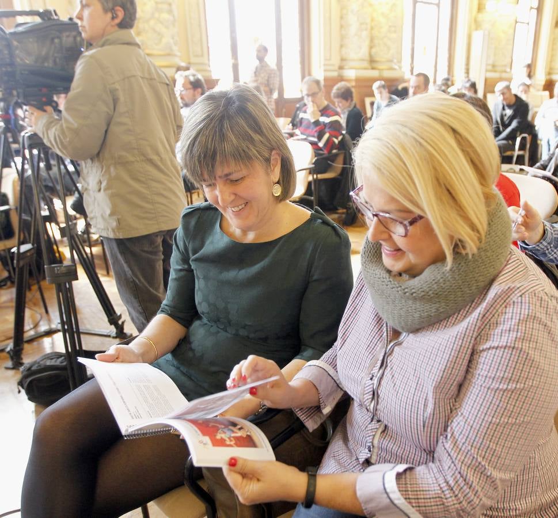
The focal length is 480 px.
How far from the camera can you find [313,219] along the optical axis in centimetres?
124

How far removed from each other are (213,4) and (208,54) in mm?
848

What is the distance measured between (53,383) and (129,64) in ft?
4.39

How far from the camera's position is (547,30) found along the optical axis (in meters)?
12.3

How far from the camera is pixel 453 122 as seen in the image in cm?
73

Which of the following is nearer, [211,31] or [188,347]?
[188,347]

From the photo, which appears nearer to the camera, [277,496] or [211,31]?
[277,496]

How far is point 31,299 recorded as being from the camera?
3354 mm

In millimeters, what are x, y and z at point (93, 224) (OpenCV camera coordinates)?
(-841, -155, 2156)

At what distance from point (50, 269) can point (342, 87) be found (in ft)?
15.1

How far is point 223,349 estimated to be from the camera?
1.22m

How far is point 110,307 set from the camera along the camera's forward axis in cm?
256

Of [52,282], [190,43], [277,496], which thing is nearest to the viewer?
[277,496]

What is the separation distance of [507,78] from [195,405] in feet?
41.3

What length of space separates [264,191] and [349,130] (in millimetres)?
4709

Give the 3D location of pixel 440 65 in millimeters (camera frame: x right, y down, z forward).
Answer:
(3546, -4249, 10453)

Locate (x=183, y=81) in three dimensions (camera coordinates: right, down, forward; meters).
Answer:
(-0.84, -1.56, 4.17)

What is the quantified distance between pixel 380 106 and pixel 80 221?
13.7 feet

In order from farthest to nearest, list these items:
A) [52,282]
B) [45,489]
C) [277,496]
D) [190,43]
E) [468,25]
[468,25], [190,43], [52,282], [45,489], [277,496]

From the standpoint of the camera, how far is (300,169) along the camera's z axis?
3.75m

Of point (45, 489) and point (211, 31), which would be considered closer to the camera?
point (45, 489)

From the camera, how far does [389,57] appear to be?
8375mm

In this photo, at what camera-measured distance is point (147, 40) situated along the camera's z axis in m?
5.36
